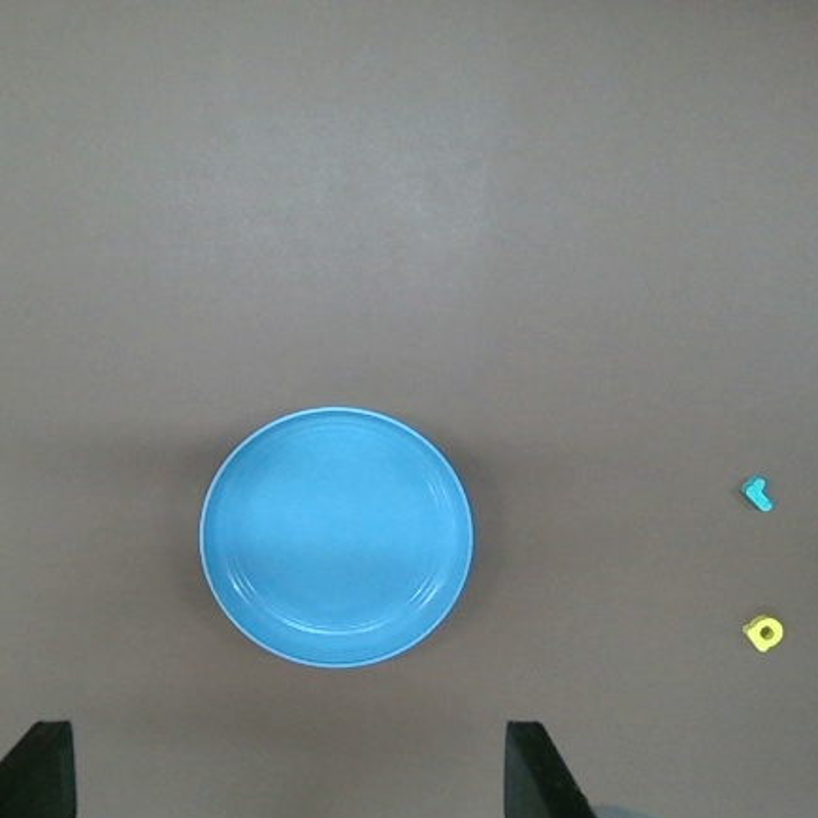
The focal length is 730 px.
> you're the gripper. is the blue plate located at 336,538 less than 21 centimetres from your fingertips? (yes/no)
no
